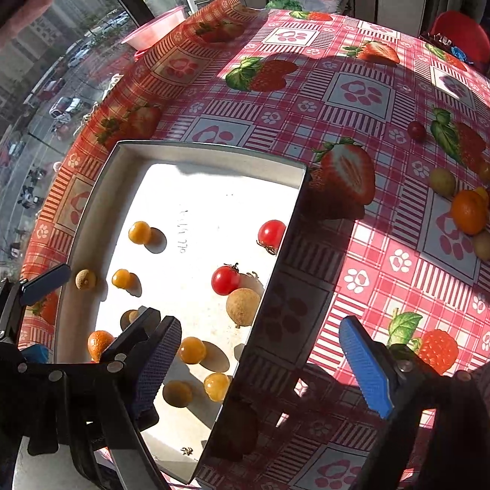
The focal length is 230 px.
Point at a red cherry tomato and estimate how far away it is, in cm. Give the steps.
Location: (226, 278)
Endpoints: (224, 264), (226, 295)
Apparent span = √((226 − 224)² + (295 − 264)²) = 31 px
Real span ≈ 2.2 cm
Depth = focal length × real span ÷ apparent span = 230 × 2.2 ÷ 31 = 16.3 cm
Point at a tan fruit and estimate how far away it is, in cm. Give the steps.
Location: (242, 302)
Endpoints: (236, 324), (247, 287)
Apparent span = √((247 − 236)² + (324 − 287)²) = 39 px
Real span ≈ 2.7 cm
Depth = focal length × real span ÷ apparent span = 230 × 2.7 ÷ 39 = 15.9 cm
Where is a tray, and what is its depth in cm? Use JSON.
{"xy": [207, 196], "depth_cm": 19.8}
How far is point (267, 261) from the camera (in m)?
0.179
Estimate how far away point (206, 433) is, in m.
0.164
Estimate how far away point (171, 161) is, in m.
0.213
